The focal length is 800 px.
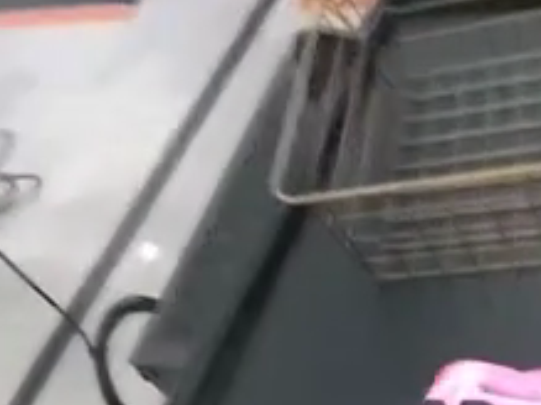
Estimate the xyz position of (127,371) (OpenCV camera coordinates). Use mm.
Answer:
(-278, 337, 1601)

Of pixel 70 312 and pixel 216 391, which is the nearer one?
pixel 216 391

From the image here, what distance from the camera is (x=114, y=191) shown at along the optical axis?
91.19 inches

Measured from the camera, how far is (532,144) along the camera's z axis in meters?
0.636

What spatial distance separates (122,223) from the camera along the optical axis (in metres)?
2.203

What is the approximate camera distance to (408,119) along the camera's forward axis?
72.5 cm

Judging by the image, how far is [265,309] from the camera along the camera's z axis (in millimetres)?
630

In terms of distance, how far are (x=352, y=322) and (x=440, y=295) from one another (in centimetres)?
6.9

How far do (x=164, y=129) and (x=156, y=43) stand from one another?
0.472 metres

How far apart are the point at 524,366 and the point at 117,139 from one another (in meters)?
2.098

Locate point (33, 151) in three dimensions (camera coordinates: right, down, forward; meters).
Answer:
(-0.721, -0.145, 2.639)

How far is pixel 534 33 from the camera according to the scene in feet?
2.383

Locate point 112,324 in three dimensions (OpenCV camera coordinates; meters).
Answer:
(-0.293, 0.235, 1.547)

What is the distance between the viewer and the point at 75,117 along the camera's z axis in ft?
8.763

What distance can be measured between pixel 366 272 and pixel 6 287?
1800 mm

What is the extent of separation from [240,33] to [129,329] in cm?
124.8

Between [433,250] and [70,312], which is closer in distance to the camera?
[433,250]

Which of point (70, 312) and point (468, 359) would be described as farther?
point (70, 312)

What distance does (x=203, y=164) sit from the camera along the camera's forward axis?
2.221 metres

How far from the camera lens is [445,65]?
751 millimetres

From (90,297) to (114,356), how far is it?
0.478 meters
